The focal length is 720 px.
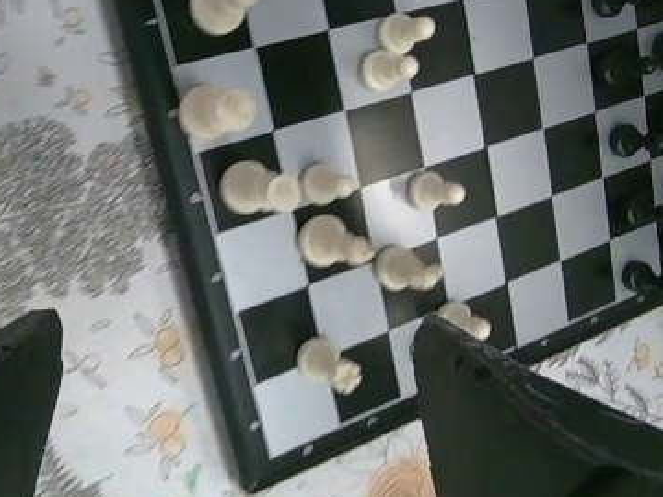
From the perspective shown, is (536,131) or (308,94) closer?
(308,94)

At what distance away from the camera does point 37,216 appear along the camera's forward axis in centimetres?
25.0

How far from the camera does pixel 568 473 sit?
8.2cm

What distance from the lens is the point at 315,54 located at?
27.5 cm

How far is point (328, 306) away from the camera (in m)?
0.29

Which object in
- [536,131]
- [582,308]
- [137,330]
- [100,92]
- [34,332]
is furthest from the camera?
[582,308]

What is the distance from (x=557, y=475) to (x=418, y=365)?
0.06 meters

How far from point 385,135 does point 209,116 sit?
7.8 centimetres

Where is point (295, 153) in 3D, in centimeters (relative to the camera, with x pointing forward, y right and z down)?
(27.7, -1.4, -3.7)

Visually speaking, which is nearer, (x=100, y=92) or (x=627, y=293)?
(x=100, y=92)

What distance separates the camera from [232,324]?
27.6cm

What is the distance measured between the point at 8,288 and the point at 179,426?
90mm

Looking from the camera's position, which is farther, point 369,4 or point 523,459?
point 369,4

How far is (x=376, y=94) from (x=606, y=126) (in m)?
0.13

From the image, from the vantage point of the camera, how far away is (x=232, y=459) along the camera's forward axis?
0.994ft

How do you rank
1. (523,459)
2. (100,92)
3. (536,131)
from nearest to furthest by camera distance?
(523,459), (100,92), (536,131)

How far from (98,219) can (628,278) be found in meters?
0.26

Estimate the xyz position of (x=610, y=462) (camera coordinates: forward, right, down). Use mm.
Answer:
(77, 28, 22)

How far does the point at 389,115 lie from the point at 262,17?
66mm

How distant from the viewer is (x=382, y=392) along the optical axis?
31.4cm

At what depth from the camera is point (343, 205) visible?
11.47 inches

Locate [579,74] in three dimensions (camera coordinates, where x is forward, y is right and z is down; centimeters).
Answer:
(33.9, 11.1, -7.9)

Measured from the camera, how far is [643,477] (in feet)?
0.23
